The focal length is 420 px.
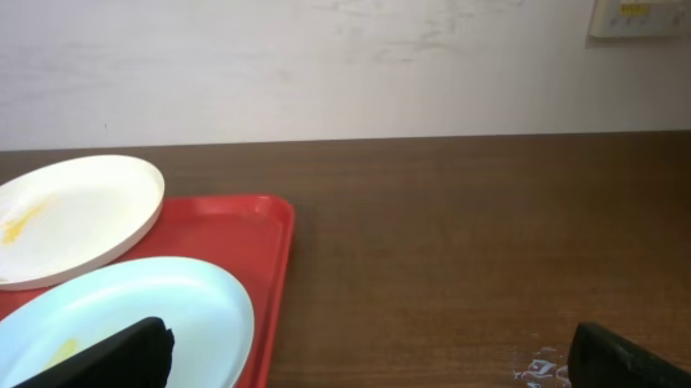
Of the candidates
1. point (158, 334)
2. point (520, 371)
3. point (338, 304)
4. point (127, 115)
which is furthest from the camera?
point (127, 115)

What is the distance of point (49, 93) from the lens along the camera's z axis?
1.941 ft

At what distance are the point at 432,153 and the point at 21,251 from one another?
0.464 m

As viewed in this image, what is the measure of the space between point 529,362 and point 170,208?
0.368m

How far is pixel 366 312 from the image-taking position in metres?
0.327

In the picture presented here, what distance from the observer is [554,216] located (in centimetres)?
42.7

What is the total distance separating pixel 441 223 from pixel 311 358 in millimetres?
200

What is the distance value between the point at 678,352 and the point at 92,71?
700mm

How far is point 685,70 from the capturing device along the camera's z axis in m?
0.568

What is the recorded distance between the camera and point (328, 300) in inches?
13.41

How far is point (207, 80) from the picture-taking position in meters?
0.581

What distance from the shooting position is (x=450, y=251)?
15.23 inches

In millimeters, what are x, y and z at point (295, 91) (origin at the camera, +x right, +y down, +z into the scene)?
(-69, -144, 588)

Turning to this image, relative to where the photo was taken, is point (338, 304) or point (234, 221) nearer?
point (338, 304)

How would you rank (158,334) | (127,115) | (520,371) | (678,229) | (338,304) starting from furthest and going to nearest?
(127,115)
(678,229)
(338,304)
(520,371)
(158,334)

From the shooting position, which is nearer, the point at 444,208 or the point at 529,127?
the point at 444,208

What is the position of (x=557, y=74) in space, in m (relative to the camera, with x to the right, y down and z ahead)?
(0.299, -0.169, 0.573)

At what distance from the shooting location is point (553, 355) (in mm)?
284

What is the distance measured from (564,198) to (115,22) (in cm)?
58.9

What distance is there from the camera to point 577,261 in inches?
14.31

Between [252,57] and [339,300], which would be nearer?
[339,300]

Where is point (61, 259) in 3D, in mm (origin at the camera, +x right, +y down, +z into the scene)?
(-256, 59, 392)

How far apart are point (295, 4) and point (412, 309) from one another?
40.5 cm
